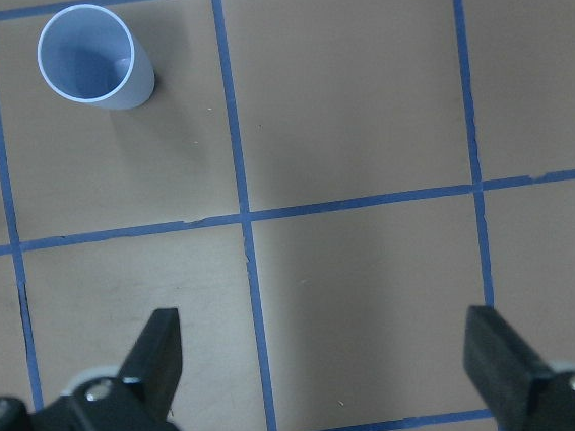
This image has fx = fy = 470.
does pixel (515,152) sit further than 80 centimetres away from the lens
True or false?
false
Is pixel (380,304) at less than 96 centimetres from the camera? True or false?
true
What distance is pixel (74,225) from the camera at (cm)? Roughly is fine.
49 centimetres
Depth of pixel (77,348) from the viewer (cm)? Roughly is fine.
49 centimetres
